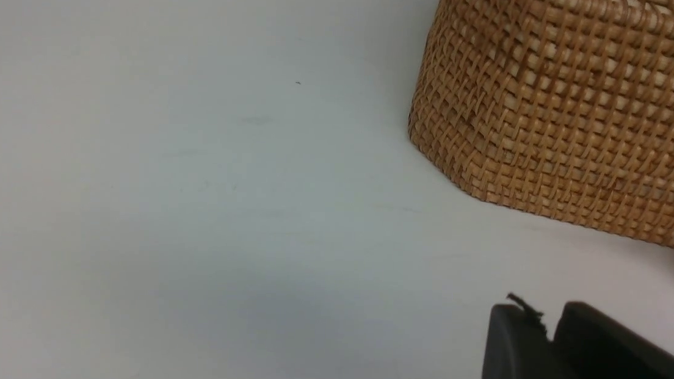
In this picture, how far from the camera is the spot at pixel (516,47)? (Unit: m)
roughly 0.260 m
How far do you reckon the spot at pixel (271,246) is from the spot at pixel (508,50)? (Unit: m)
roughly 0.145 m
need distance the spot at pixel (176,247) to the spot at pixel (516,47)
(Unit: m)
roughly 0.183 m
